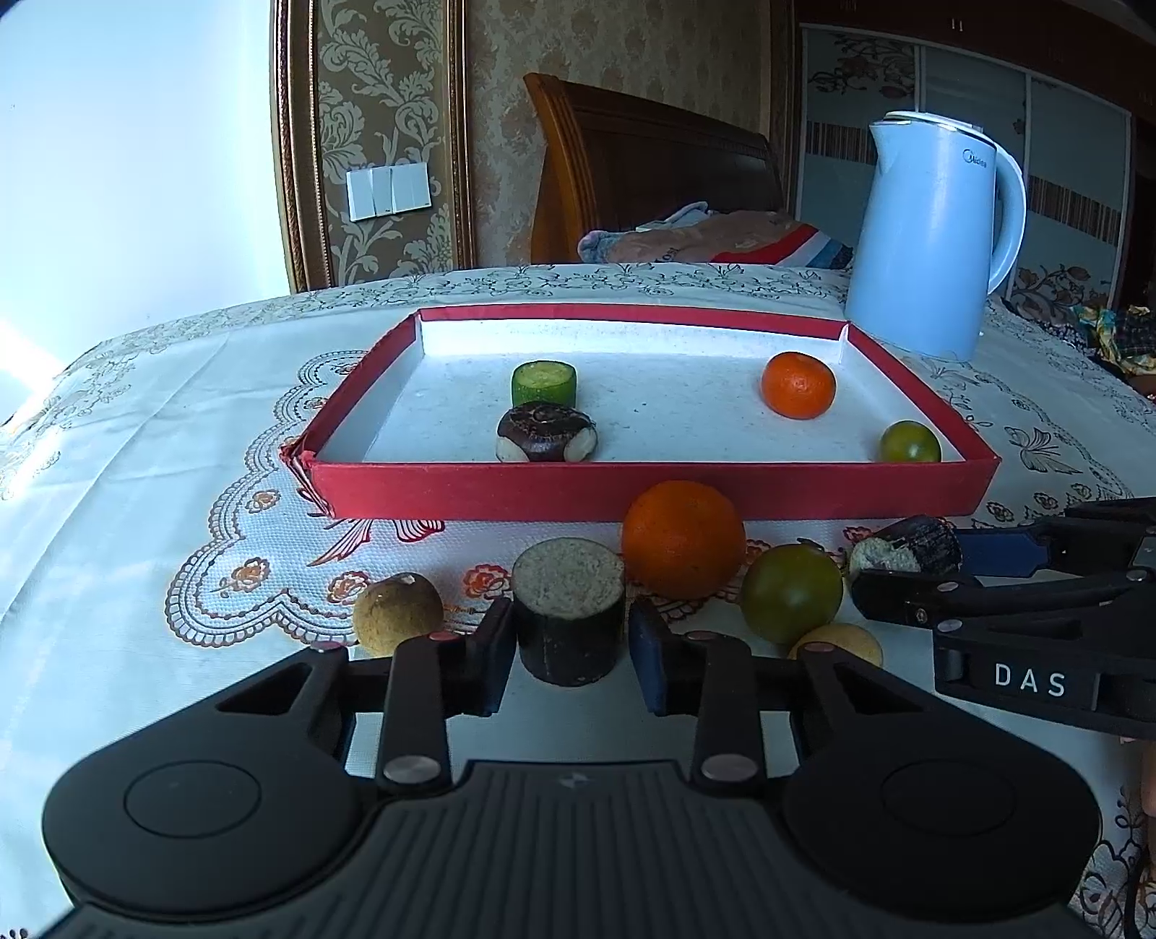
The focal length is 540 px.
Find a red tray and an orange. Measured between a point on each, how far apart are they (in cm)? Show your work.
Red tray: at (403, 438), depth ≈ 27.2 cm
Orange: at (684, 536), depth ≈ 17.3 cm
Gap in the image plane ≈ 13.0 cm
Depth gap = 27.2 - 17.3 = 9.9 cm
Straight-line distance = √(gap in the image plane² + depth gap²) = √(13.0² + 9.9²) = 16.3 cm
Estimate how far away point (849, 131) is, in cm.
265.8
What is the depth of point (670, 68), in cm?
143.8
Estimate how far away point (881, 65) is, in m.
2.25
